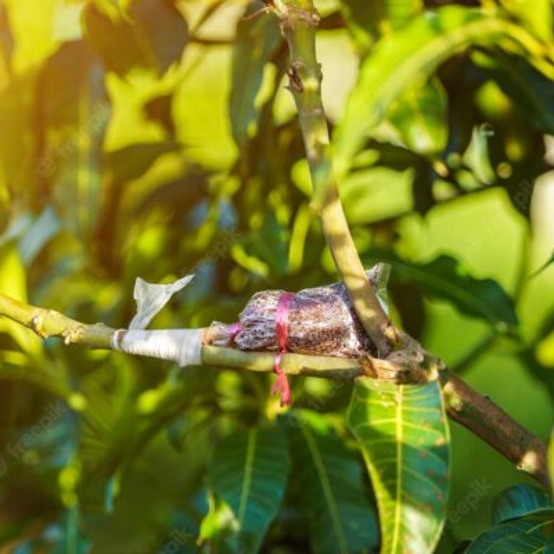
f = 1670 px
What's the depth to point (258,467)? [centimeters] 143.7
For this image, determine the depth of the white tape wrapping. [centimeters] 108.9
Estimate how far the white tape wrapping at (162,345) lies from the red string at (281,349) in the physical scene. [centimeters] 7.8
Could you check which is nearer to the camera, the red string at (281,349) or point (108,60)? red string at (281,349)
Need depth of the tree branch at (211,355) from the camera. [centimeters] 108.4
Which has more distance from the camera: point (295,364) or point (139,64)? point (139,64)
